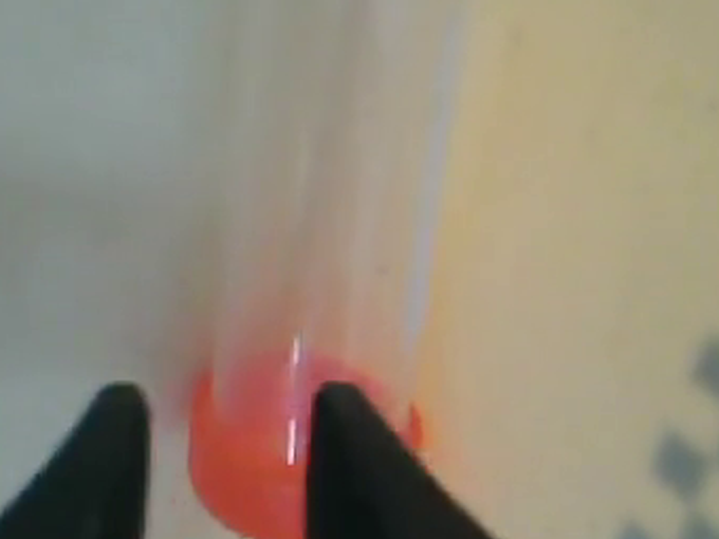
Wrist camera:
Report the depth value at the cap. [centimeters] Format: JSON
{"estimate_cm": 15.0}
